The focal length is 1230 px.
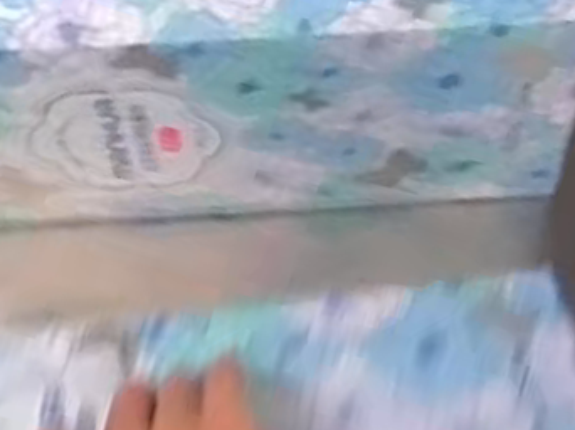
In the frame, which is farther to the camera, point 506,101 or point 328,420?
point 506,101

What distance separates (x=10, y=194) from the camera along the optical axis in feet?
2.077

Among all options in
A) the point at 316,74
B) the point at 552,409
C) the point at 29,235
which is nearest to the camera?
the point at 552,409

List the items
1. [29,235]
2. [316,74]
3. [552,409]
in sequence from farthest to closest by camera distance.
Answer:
[29,235], [316,74], [552,409]

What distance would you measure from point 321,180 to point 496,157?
9.0 centimetres

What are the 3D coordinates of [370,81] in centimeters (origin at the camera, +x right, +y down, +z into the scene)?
(3.7, -6.0, 55.1)

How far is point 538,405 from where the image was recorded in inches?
19.31

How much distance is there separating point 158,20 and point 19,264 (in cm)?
22.3

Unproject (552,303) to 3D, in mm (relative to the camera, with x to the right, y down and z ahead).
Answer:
(111, 37, 523)

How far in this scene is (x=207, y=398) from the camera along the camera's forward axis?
1.498 ft

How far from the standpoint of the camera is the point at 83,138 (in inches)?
23.00

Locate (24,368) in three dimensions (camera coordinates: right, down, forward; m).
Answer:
(-0.111, 0.065, 0.519)

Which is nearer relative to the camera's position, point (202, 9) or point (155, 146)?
point (202, 9)

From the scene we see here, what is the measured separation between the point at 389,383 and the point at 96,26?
0.195 m

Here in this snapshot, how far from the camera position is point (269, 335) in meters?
0.526

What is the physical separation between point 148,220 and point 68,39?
0.168 metres

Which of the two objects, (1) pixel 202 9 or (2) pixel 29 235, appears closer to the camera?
(1) pixel 202 9

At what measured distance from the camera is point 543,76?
55.2 centimetres

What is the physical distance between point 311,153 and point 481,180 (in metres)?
0.092

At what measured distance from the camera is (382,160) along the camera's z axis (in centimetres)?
61.5

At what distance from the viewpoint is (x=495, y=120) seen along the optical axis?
0.584 meters

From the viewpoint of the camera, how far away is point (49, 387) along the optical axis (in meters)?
0.511
